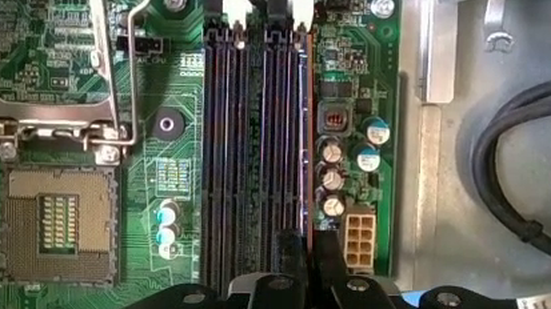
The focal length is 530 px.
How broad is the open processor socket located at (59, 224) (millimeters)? 40 millimeters.
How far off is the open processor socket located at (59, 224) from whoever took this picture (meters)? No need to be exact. 0.19 meters.
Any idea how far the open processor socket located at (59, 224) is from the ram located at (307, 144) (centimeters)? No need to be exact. 9 centimeters.
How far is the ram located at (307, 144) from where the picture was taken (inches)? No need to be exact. 7 inches.
